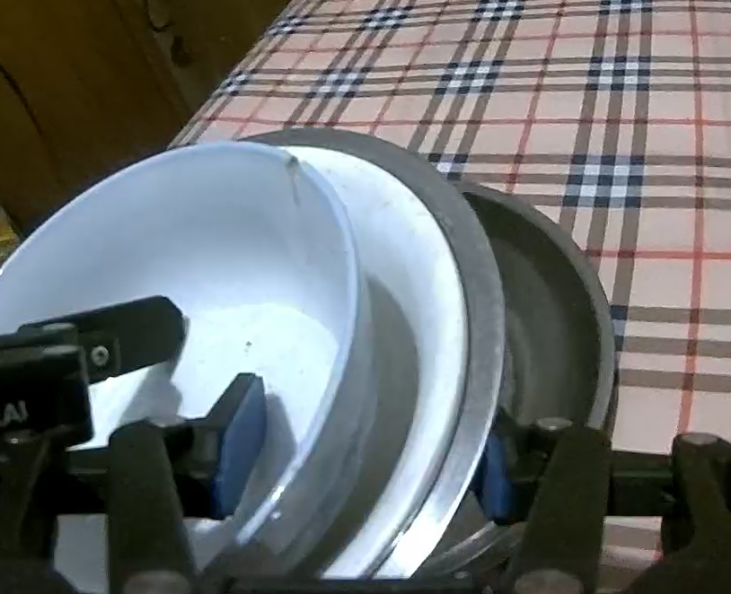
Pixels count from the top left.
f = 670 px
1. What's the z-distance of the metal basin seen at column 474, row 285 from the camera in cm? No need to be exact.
13 centimeters
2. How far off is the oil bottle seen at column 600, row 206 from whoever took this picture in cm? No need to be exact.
I don't see any oil bottle in this image.
